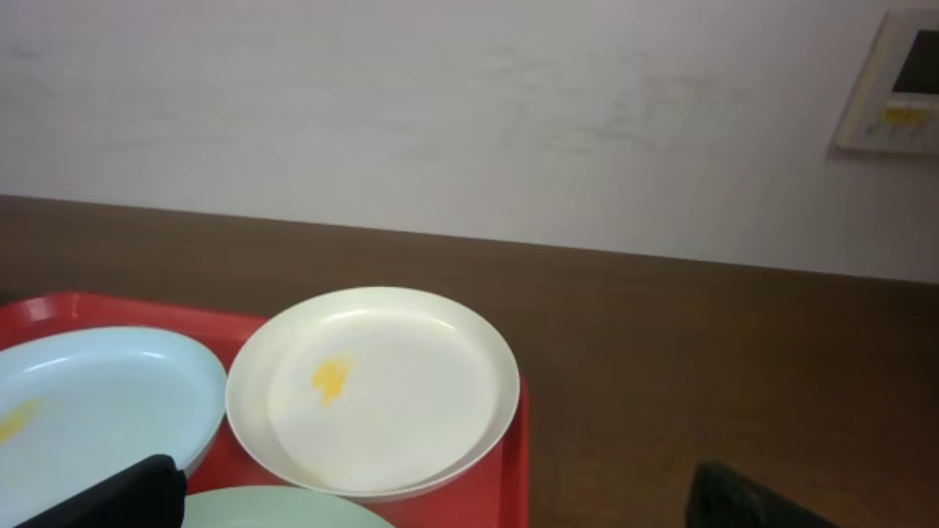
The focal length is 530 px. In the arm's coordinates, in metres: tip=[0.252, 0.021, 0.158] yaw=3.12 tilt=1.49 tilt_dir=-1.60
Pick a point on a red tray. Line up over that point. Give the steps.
Red tray: pixel (463, 522)
Going straight down, the gripper lands: below the picture
Offset right in the picture ≈ 0.024 m
Offset up in the picture ≈ 0.119 m
Picture right, in the arm's axes = (cos(yaw), sin(yaw)) = (cos(3.12), sin(3.12)) = (-1.000, 0.022)
Picture up, in the arm's axes = (-sin(yaw), cos(yaw)) = (-0.022, -1.000)
Move = offset right · picture right + offset up · picture up = 0.024 · (-1.000, 0.022) + 0.119 · (-0.022, -1.000) = (-0.027, -0.118) m
New position = tip + move = (0.252, 0.021) + (-0.027, -0.118) = (0.225, -0.097) m
Length of the move = √((-0.027)² + (-0.118)²) = 0.121 m
Lined up before moving (within 0.02 m)? 0.121 ≥ 0.02, so no
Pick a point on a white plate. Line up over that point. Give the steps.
White plate: pixel (374, 383)
Going straight down, the gripper lands: below the picture
Offset right in the picture ≈ -0.033 m
Offset up in the picture ≈ 0.219 m
Picture right, in the arm's axes = (cos(yaw), sin(yaw)) = (cos(3.12), sin(3.12)) = (-1.000, 0.022)
Picture up, in the arm's axes = (-sin(yaw), cos(yaw)) = (-0.022, -1.000)
Move = offset right · picture right + offset up · picture up = -0.033 · (-1.000, 0.022) + 0.219 · (-0.022, -1.000) = (0.028, -0.220) m
New position = tip + move = (0.252, 0.021) + (0.028, -0.220) = (0.280, -0.199) m
Length of the move = √(0.028² + (-0.220)²) = 0.222 m
Lined up before moving (within 0.02 m)? 0.222 ≥ 0.02, so no
